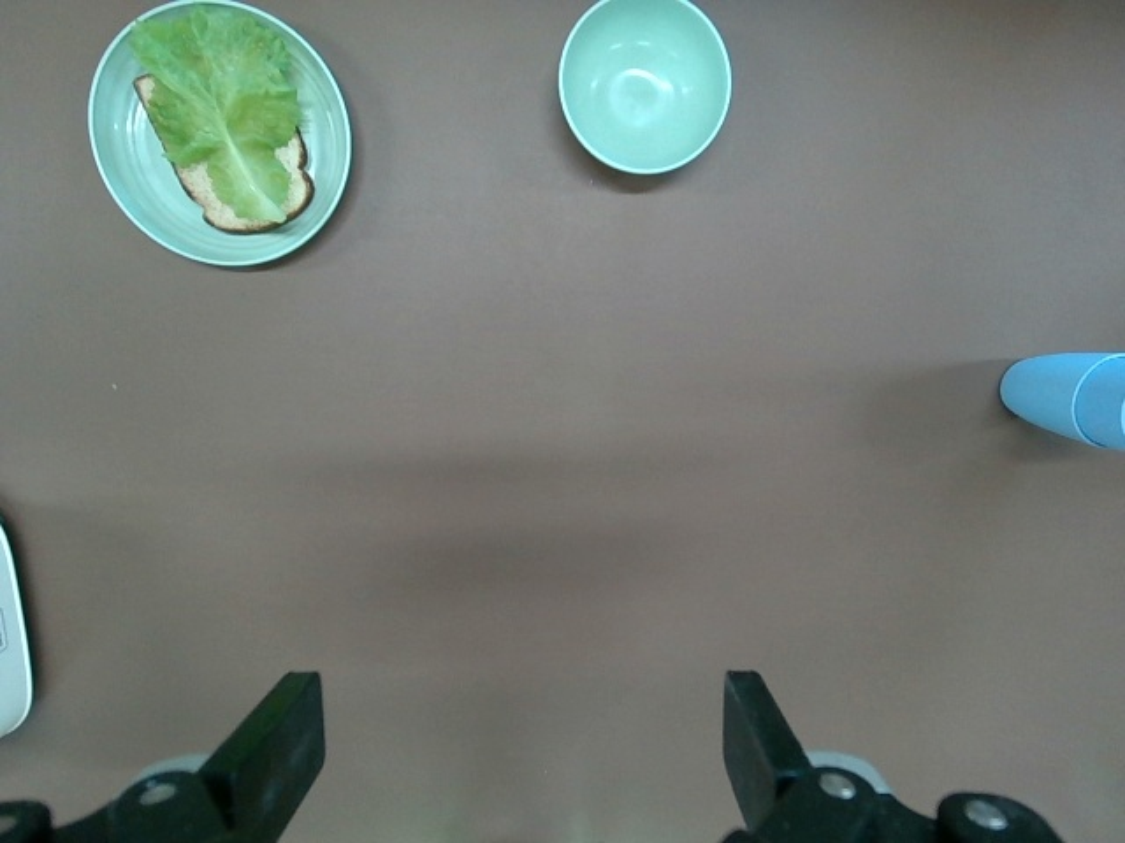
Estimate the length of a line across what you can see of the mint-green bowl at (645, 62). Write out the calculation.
Actual size ≈ 13.4 cm
Edge pixels: (559, 86), (730, 86)
Size in pixels = 730 - 559 = 171 px
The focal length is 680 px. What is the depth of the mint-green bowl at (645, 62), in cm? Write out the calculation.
Depth = focal length * actual size / size in pixels = 680 * 13.4 / 171 = 53.3 cm
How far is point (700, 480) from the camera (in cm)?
64.0
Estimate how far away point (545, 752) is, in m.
0.682
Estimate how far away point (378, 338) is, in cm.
59.5
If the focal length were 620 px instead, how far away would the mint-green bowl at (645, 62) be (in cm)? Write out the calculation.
Depth = focal length * actual size / size in pixels = 620 * 13.4 / 171 = 48.6 cm
